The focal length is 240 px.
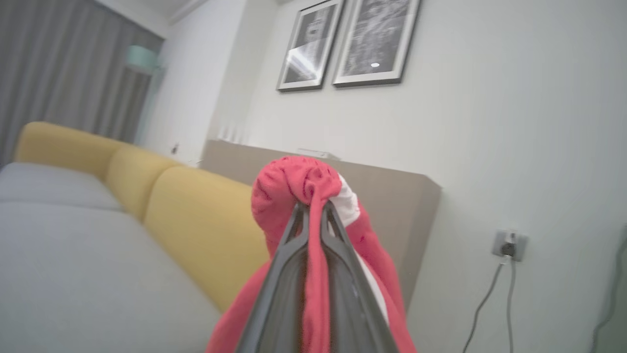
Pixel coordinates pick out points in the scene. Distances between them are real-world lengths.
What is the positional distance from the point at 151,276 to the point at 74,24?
129.85 inches

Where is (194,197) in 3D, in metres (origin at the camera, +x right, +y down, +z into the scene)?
(-0.515, 0.044, 1.023)

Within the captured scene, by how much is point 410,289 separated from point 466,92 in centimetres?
82.4

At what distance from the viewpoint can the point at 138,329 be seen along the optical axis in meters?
0.491

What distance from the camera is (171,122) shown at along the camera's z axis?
2.218 metres

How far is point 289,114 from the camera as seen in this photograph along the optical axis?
5.333 ft

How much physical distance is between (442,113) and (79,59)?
3.565 meters

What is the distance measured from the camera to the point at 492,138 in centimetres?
88.3

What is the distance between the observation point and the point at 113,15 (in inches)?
101.58

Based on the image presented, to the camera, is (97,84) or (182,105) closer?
(182,105)

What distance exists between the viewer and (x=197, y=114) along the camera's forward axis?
1888 millimetres

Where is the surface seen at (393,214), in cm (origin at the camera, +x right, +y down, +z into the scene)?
(26.5, 9.2, 79.2)

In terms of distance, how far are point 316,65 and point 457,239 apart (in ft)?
4.134

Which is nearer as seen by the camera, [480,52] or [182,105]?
[480,52]

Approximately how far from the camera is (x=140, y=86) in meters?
2.926

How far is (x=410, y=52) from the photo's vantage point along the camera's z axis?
45.58 inches

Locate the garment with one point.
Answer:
[293,181]
